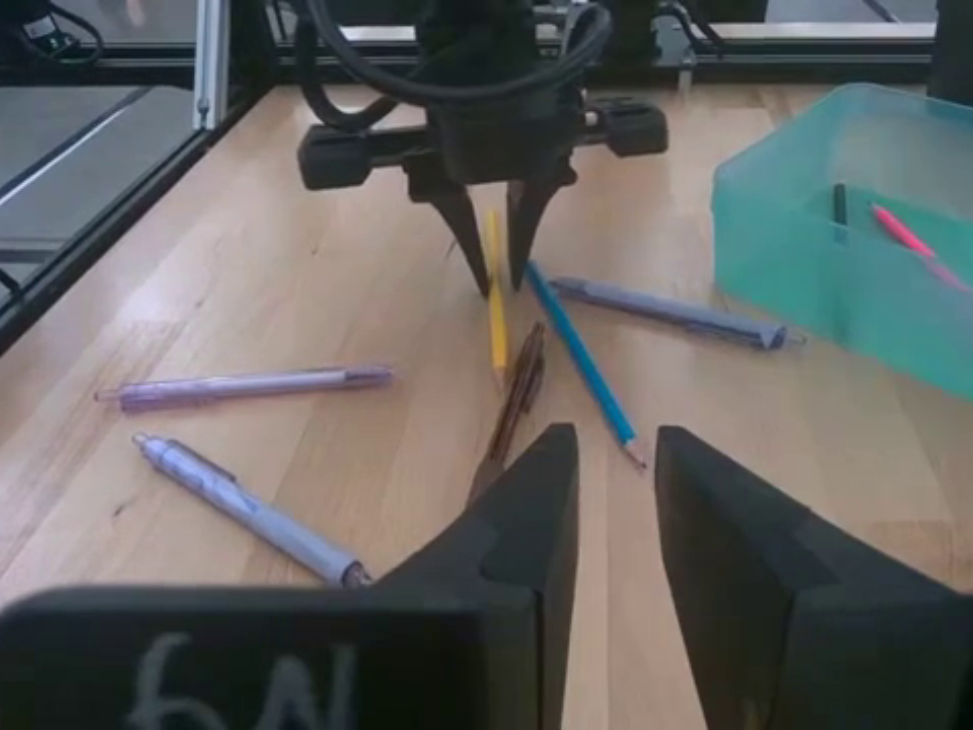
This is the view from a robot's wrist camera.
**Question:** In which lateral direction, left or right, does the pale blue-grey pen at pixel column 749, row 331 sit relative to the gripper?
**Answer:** right

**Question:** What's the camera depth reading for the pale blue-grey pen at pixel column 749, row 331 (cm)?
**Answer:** about 34.5 centimetres

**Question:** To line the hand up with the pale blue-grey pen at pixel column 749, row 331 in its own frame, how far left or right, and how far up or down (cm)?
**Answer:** right: 9.1 centimetres, down: 5.0 centimetres

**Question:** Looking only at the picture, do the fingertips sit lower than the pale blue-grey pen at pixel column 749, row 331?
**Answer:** yes

